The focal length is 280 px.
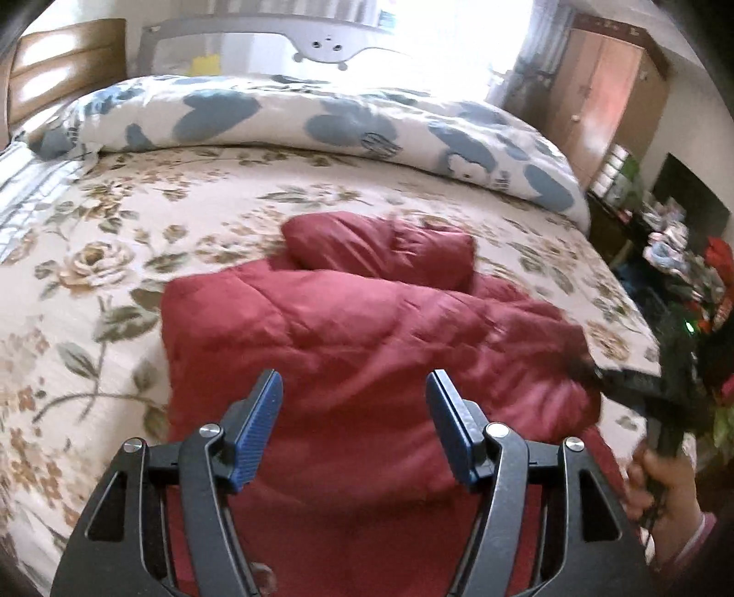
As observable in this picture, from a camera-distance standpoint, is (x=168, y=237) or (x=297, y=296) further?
(x=168, y=237)

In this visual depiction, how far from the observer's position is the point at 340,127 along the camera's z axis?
572 mm

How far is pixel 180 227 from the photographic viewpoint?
35.0 cm

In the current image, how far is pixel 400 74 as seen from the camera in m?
1.03

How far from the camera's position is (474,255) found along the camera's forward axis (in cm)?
36.1

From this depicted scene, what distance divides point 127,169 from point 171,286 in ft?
1.71

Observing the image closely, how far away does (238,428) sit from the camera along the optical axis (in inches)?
2.96

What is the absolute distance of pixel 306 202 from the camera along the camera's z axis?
1.496ft

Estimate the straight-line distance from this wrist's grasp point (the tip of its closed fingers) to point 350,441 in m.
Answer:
0.06

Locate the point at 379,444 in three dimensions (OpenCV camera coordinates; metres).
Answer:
(0.016, 0.088, 0.158)

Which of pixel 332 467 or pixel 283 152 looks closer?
pixel 332 467

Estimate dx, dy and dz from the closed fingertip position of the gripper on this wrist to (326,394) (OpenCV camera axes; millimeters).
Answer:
(-15, 22, 34)

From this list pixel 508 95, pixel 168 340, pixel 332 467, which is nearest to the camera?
pixel 332 467

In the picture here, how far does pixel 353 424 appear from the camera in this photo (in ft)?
0.53

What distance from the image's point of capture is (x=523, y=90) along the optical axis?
1361 mm

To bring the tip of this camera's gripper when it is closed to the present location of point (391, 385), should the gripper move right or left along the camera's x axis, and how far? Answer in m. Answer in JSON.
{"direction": "right", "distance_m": 0.025}

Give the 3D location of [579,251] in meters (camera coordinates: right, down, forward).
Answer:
(0.682, -0.148, 0.642)

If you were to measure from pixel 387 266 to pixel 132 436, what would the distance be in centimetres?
31.7

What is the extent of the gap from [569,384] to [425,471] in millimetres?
168

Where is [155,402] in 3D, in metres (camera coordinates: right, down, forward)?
(-0.179, 0.092, 0.198)

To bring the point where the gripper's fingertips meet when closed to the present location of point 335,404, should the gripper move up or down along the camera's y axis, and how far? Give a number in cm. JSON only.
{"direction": "down", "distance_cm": 2.8}

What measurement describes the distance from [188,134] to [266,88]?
9.30 inches

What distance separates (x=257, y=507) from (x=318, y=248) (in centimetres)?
24.7

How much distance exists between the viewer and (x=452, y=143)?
649 millimetres

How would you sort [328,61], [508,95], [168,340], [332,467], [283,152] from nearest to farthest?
[332,467] < [168,340] < [283,152] < [328,61] < [508,95]

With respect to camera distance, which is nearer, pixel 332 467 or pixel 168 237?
pixel 332 467

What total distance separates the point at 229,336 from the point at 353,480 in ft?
0.39
